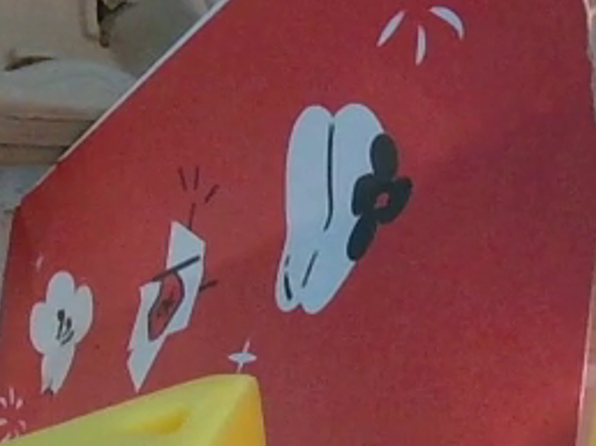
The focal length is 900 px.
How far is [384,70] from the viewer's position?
0.14m

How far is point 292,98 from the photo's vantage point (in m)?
0.16

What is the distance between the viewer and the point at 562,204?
103 mm

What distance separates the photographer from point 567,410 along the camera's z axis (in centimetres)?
10.0

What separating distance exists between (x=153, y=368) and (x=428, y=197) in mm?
94

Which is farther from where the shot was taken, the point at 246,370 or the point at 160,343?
the point at 160,343

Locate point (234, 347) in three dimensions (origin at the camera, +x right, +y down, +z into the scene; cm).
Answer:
(-1.1, 2.2, 16.7)

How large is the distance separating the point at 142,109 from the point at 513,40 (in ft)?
0.42

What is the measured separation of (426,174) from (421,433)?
0.03 metres

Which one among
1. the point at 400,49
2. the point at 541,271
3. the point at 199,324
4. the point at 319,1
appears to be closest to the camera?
the point at 541,271

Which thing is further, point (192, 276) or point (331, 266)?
point (192, 276)

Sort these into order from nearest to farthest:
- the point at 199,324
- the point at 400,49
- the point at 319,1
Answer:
the point at 400,49, the point at 319,1, the point at 199,324

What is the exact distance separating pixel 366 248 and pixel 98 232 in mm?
122

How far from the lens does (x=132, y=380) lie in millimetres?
208

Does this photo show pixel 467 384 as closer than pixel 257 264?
Yes

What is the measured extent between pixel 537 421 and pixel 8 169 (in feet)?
0.91

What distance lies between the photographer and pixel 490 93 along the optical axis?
115mm

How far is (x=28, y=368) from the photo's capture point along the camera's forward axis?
0.28 metres

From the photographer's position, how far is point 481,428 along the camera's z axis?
0.362 ft

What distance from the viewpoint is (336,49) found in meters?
0.15

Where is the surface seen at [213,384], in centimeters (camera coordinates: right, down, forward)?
(-0.8, 1.5, 9.1)

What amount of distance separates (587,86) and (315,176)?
5.8cm

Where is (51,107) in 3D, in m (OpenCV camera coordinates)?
(-0.069, -0.033, 0.264)
